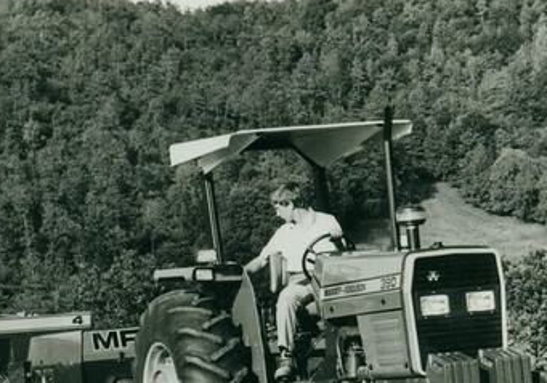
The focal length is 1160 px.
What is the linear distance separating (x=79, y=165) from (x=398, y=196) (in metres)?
58.9

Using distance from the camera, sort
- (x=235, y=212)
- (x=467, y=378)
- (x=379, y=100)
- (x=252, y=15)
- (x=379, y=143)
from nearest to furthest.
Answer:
1. (x=467, y=378)
2. (x=379, y=143)
3. (x=235, y=212)
4. (x=379, y=100)
5. (x=252, y=15)

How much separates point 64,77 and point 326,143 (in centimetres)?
6920

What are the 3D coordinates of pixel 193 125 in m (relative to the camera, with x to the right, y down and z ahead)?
(-4.29, -3.51, 61.87)

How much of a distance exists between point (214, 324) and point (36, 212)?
5934cm

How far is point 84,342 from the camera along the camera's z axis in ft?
31.1

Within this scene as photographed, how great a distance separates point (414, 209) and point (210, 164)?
1.63 m

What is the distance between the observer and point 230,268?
26.3 ft

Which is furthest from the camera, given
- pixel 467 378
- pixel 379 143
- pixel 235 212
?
pixel 235 212

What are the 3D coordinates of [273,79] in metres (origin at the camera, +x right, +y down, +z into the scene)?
(-0.02, -6.28, 65.33)

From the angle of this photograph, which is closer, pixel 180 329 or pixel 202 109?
pixel 180 329

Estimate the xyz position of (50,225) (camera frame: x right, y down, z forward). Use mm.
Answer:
(-11996, 1802, 61624)

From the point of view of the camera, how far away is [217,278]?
7.95 meters

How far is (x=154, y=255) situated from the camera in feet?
160

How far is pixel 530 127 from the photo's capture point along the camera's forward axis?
63.7 metres

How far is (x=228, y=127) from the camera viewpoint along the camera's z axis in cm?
6018

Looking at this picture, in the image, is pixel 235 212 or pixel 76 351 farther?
pixel 235 212

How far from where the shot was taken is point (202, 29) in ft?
231

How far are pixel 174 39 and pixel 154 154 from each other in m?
12.0

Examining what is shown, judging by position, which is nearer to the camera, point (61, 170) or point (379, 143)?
point (379, 143)

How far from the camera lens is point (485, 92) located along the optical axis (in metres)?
64.4

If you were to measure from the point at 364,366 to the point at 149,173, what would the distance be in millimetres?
54028

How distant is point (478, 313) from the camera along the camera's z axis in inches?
277
